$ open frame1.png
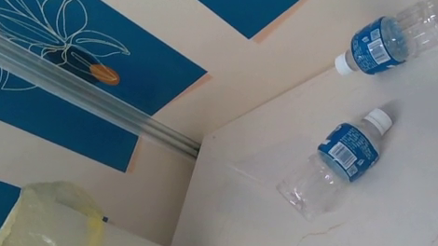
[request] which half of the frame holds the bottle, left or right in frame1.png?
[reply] right
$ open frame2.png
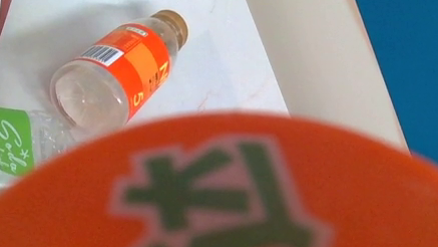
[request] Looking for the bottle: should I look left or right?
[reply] left
